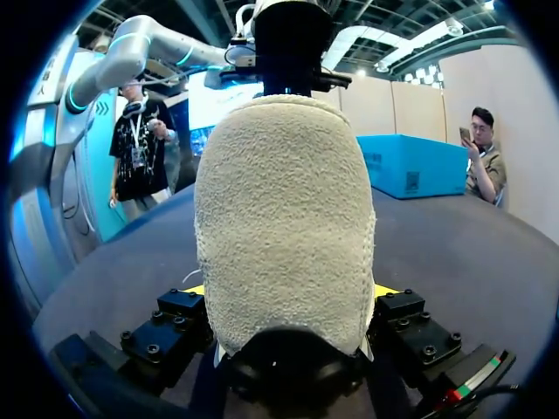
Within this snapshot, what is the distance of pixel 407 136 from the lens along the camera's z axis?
30.2cm

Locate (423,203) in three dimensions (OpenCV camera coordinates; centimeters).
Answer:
(28.0, -2.4, 32.0)

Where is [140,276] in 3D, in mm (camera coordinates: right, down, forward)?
(-181, 73, 154)

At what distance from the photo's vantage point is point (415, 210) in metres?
0.289

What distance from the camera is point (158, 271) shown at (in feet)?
0.551

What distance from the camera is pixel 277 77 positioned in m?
0.152

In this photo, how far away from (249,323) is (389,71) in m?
5.494

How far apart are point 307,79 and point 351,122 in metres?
2.221

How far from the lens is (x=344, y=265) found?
0.056 metres

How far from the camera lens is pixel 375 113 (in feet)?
6.412

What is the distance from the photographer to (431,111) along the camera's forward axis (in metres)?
1.694

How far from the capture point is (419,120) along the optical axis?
1.841m

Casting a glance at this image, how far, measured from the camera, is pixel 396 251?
7.16 inches

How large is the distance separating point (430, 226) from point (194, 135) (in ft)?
7.503

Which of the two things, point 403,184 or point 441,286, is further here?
point 403,184

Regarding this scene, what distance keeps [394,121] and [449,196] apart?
7.440 feet

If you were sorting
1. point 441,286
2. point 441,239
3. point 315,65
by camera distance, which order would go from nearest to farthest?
point 441,286 → point 315,65 → point 441,239

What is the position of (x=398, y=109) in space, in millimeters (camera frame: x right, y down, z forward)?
(1457, -1439, 1899)

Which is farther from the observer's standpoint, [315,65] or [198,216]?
[315,65]

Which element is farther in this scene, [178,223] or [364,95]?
[364,95]

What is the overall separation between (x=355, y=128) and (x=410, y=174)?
2.034m

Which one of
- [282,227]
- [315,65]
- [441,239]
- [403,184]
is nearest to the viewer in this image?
[282,227]
